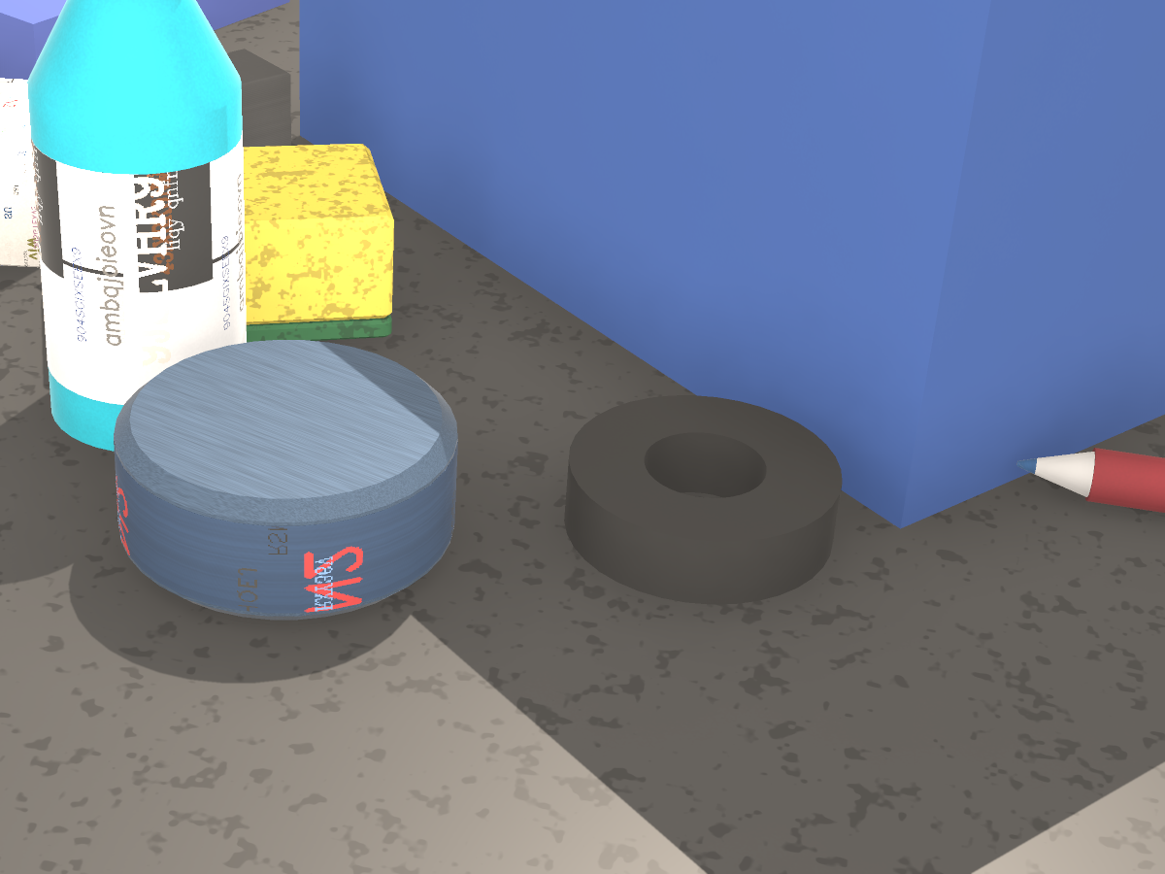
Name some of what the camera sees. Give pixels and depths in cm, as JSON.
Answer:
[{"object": "can", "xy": [285, 479], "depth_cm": 50.4}]

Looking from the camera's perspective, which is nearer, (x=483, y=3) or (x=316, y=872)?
(x=316, y=872)

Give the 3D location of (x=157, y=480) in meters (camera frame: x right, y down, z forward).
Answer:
(-0.101, 0.010, 0.504)

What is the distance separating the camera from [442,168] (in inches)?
27.36

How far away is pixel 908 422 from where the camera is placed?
0.554m

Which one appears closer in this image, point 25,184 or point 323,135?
point 25,184

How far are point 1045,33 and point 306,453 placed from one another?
0.204m

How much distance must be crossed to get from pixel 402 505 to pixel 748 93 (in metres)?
0.150

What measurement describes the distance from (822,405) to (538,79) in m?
0.140

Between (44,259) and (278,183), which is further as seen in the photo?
(278,183)

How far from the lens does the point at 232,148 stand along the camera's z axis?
0.550 metres

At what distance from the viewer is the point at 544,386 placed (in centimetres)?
62.0

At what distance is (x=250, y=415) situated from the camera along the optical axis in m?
0.528

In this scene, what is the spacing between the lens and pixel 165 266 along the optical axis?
1.798ft

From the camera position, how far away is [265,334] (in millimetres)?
629

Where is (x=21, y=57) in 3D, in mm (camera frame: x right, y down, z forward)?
(-204, -138, 773)

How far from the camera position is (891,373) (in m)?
0.554

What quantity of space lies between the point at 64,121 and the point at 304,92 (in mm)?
229
